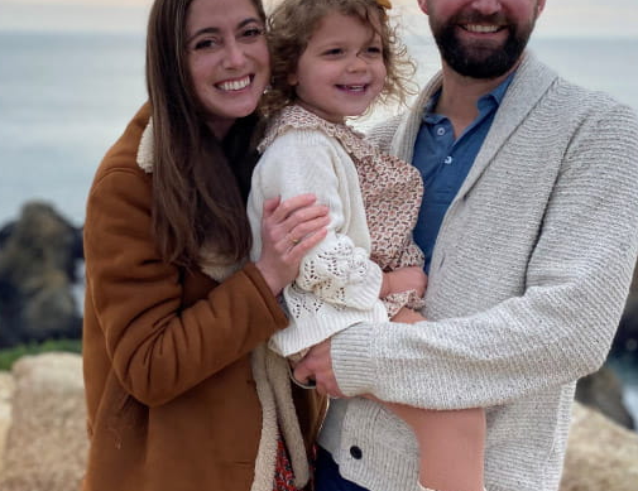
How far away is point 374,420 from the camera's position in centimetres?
263

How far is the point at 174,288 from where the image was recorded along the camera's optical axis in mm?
2453

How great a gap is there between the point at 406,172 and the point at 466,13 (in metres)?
0.55

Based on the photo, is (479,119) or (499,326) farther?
(479,119)

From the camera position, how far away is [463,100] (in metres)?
2.85

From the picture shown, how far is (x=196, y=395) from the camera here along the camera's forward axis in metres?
2.57

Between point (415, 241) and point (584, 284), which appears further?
point (415, 241)

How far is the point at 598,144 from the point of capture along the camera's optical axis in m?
2.35

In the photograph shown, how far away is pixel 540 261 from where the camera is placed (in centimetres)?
235

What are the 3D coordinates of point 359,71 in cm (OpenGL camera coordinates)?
(14, 59, -282)

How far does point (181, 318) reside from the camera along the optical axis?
2.43 m

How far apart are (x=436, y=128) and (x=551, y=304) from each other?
0.91 meters

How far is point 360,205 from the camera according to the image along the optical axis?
2.63m

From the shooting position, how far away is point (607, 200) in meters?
2.30

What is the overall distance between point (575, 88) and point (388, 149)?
0.76m

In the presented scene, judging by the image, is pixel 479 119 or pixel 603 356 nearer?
pixel 603 356

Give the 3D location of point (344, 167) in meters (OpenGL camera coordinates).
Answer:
(0.08, 0.25, -2.64)

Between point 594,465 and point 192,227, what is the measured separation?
14.1 feet

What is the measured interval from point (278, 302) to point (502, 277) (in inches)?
26.6

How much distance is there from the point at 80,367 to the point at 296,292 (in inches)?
211

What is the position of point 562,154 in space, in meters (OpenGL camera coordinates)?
(0.70, 0.26, -2.41)
